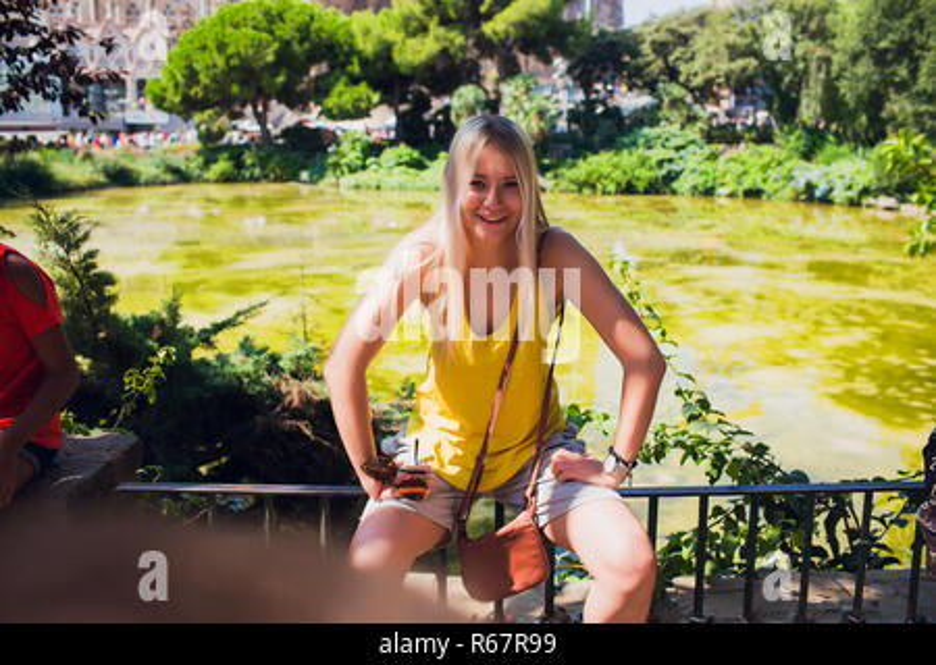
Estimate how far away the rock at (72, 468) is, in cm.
208.8
